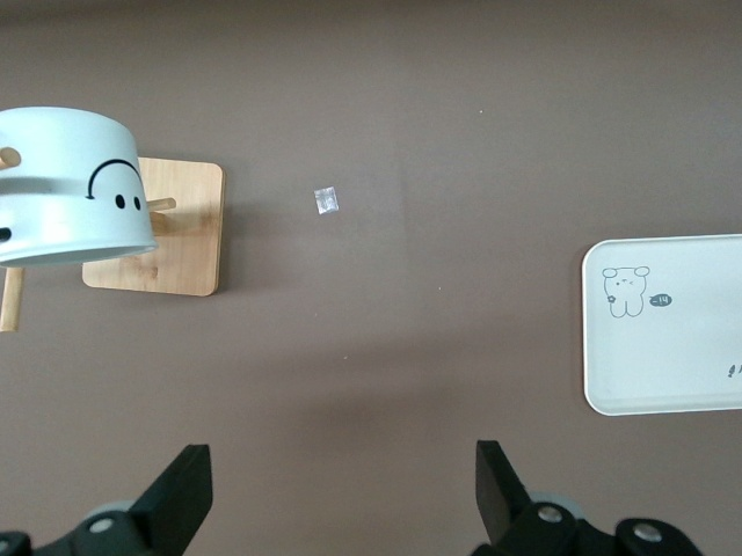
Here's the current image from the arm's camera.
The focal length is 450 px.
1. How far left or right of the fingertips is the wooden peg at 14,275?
Left: 9.6 inches.
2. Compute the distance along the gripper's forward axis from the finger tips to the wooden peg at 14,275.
6.1 inches.
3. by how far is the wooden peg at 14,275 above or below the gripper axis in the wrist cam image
Up: 2.1 inches.
